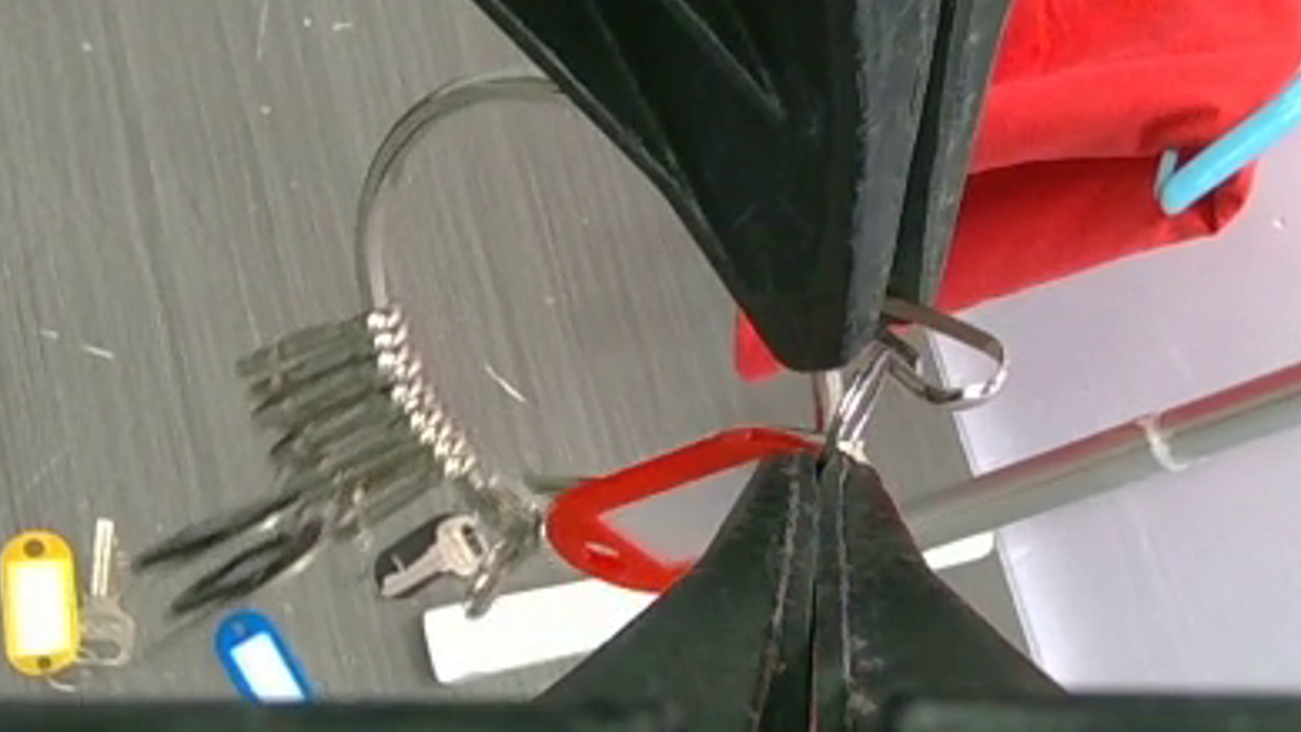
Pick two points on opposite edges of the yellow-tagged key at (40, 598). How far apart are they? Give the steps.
True span ≈ 4.7 cm
Edge pixels: (40, 533), (40, 673)
Span in the image = 673 - 533 = 140 px
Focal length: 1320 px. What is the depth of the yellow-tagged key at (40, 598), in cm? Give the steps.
Distance = focal length · true span / span in the image = 1320 · 4.7 / 140 = 44.3 cm
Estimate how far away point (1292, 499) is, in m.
0.73
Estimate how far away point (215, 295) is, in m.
0.52
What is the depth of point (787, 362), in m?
0.16
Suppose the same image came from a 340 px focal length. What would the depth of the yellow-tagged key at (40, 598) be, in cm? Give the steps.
Distance = focal length · true span / span in the image = 340 · 4.7 / 140 = 11.4 cm
